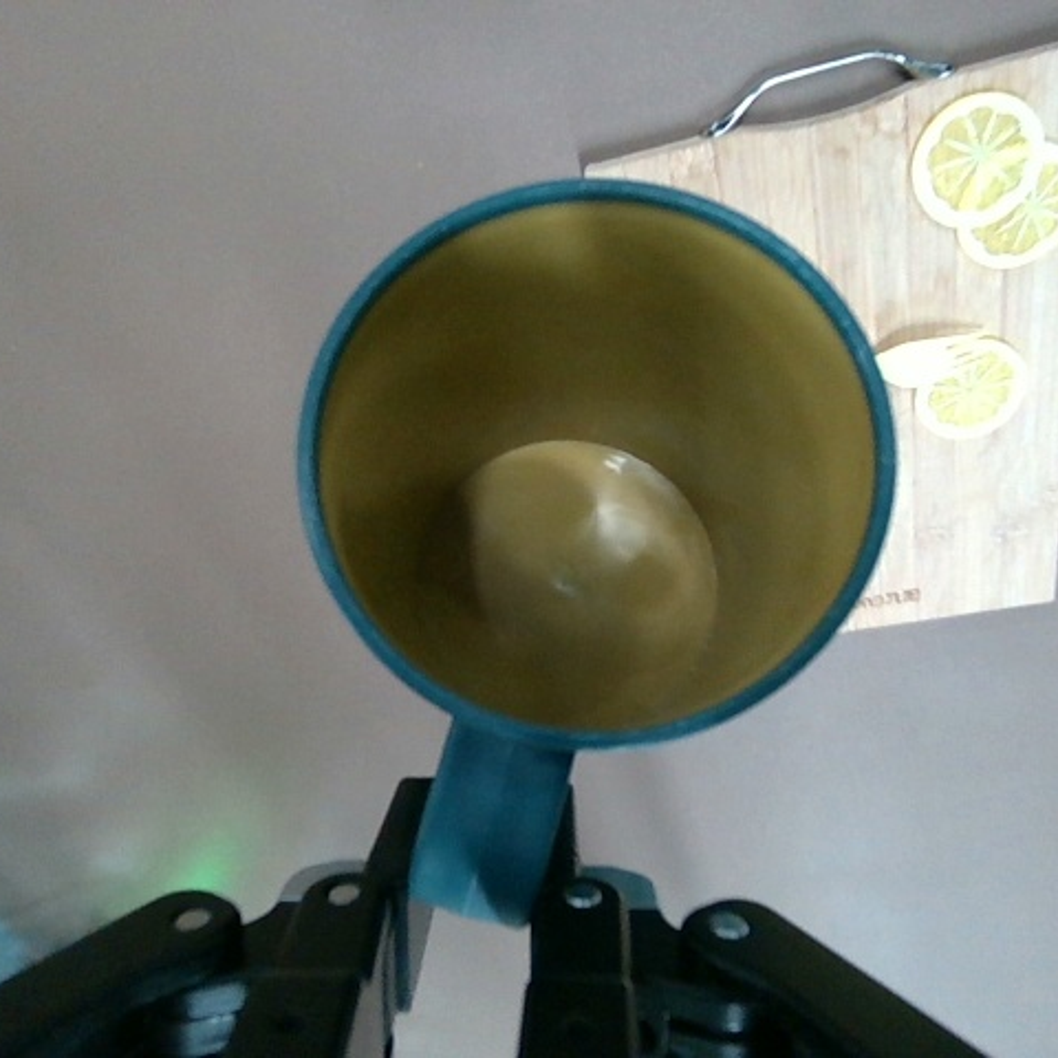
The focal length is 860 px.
To get the teal cup sharp after focusing on the handle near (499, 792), would the focus have to move closer in?
=> no
Treating the image as a 2D array with row 0 at the bottom, is the teal cup in a lower-numbered row than the handle?
=> no
Suppose a person claims the teal cup is closer to the lens than the handle. Is that person right or wrong?
=> wrong
